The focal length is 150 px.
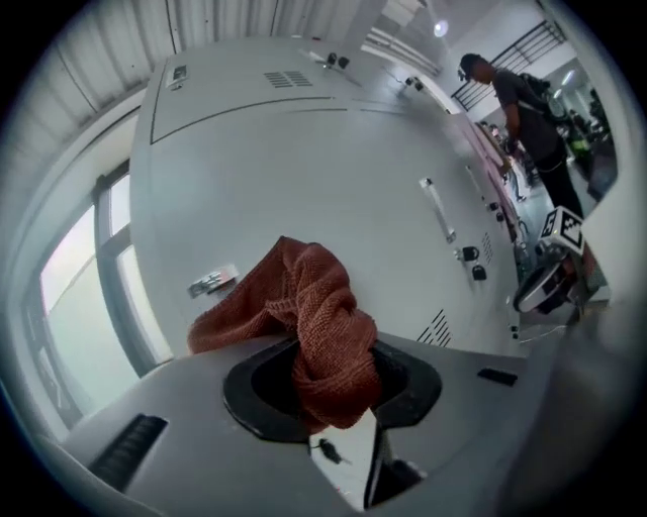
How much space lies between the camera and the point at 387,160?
179mm

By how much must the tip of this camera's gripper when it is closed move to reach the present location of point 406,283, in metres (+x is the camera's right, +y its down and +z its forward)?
(0.084, -0.025, 0.049)

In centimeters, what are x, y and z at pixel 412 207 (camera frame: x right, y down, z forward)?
(11.6, -6.7, 17.9)

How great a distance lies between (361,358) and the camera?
0.071 meters

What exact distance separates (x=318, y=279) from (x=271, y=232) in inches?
2.35

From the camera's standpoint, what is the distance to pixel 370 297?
14.2cm

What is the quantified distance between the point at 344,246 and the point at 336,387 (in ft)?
0.356

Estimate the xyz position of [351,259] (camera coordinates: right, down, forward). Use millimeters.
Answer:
(24, 1, 141)

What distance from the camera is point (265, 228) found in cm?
12.0

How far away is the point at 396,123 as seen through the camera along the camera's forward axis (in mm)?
207

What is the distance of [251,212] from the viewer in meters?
0.118

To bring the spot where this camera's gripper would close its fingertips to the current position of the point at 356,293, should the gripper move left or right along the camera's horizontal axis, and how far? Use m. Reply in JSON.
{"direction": "right", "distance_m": 0.021}

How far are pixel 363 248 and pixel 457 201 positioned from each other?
0.838ft

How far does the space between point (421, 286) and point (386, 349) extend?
0.416 feet

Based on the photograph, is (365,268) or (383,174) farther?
(383,174)

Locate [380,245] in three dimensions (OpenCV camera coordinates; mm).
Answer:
(58, -13, 153)

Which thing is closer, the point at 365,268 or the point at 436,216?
the point at 365,268

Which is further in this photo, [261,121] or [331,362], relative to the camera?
[261,121]

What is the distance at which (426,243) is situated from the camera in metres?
0.179

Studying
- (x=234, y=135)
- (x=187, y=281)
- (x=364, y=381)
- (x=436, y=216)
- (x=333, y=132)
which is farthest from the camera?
(x=436, y=216)

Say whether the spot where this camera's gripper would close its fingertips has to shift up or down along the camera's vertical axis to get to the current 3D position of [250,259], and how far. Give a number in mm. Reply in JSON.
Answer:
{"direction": "up", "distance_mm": 53}

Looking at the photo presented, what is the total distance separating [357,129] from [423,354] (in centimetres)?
25.0

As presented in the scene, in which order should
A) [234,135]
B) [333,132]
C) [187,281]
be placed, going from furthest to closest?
[333,132], [234,135], [187,281]

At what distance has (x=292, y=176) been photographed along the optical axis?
0.134 m

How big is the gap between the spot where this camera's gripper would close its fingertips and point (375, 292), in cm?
5.8

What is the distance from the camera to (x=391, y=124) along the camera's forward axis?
201 millimetres

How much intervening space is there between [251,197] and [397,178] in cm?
18.0
